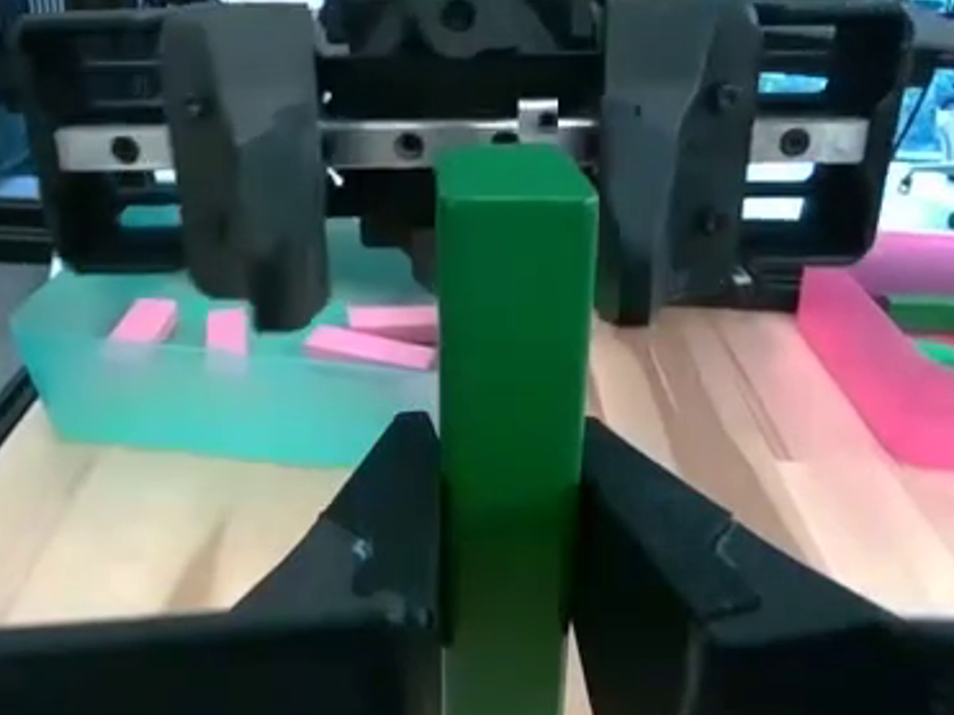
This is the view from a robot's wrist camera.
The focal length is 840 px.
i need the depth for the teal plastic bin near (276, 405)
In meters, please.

0.405 m

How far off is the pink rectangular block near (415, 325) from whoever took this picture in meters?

0.522 m

